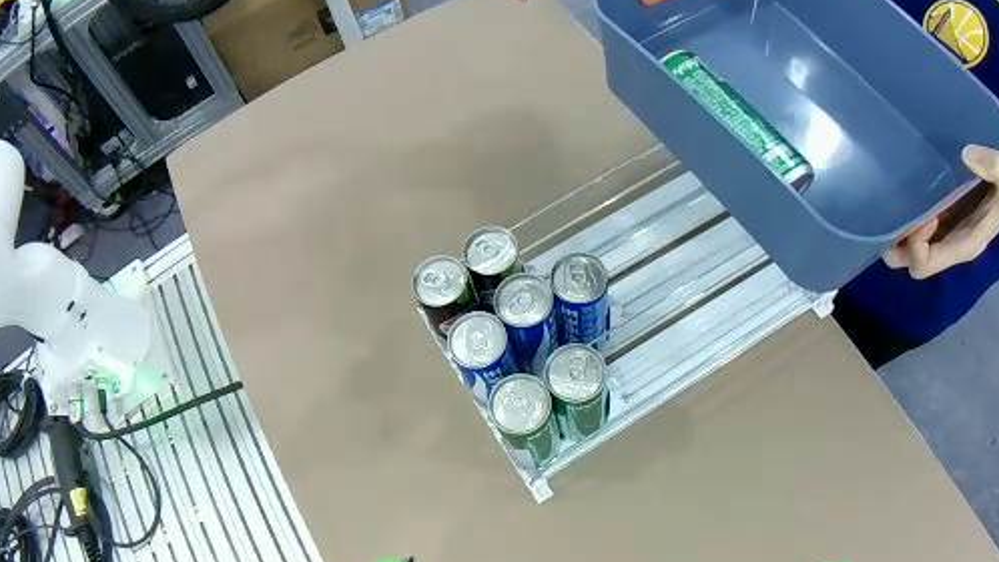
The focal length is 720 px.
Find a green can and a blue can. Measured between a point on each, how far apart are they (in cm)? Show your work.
Green can: pixel (576, 370), depth ≈ 59.8 cm
Blue can: pixel (478, 340), depth ≈ 60.6 cm
Gap in the image plane ≈ 8.8 cm
Depth gap = 60.6 - 59.8 = 0.8 cm
Distance = sqrt(gap in the image plane^2 + depth gap^2) = sqrt(8.8^2 + 0.8^2) = 8.8 cm
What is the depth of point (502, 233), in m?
0.662
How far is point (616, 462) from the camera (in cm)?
71.4
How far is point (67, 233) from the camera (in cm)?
183.2
